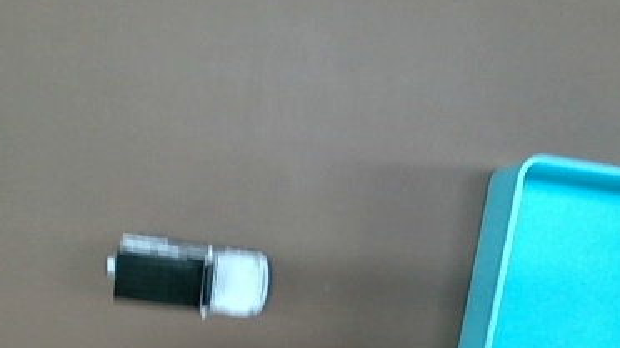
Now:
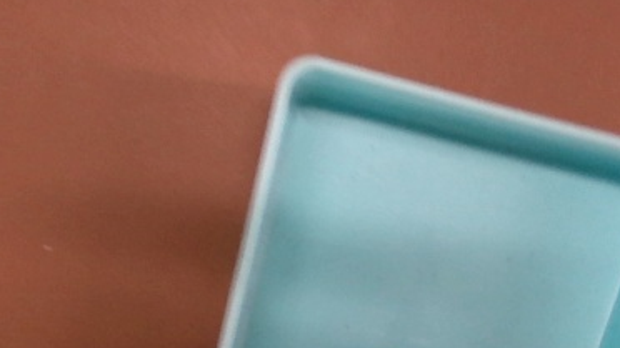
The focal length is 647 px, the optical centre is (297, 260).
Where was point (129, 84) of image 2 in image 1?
[379, 174]
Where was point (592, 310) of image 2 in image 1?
out of view
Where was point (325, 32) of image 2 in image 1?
[508, 128]
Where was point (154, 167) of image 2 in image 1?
[397, 228]
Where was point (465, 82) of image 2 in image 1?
[605, 150]
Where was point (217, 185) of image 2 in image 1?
[441, 236]
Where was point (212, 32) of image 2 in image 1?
[433, 135]
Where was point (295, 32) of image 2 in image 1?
[488, 130]
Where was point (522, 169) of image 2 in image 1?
out of view
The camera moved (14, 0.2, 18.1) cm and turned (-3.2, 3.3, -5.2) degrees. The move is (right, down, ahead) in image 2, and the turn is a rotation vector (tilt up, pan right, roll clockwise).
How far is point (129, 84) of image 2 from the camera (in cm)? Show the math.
Match in image 1: (379, 174)
Lens distortion: small
Without the rotation = (379, 174) rotated by (3.2, -3.3, 5.2) degrees = (351, 144)
Parallax in x = 351 - 129 = 222 px
Pixels from centre = 351 - 297 = 54 px
Depth = (focal length * move right - pixels from centre * move ahead) / parallax = (647 * 14 - 54 * 18.1) / 222 = (9058 - 977.4) / 222 = 8080.6 / 222 = 36.4 cm
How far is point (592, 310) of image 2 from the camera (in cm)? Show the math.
Match in image 1: out of view, so can't triangulate
Depth ≈ 39.8 cm
